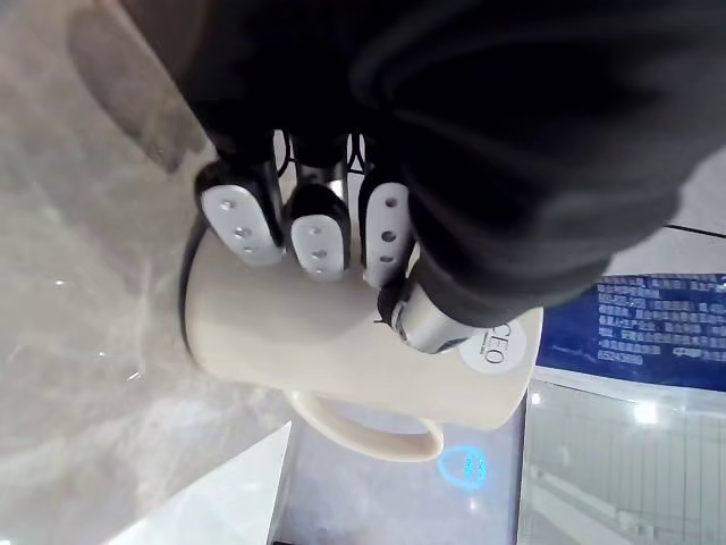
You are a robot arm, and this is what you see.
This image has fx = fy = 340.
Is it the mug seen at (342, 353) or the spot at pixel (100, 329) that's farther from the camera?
the mug seen at (342, 353)
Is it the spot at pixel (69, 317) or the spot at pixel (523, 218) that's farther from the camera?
the spot at pixel (69, 317)
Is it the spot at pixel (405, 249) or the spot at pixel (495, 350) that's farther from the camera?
the spot at pixel (495, 350)
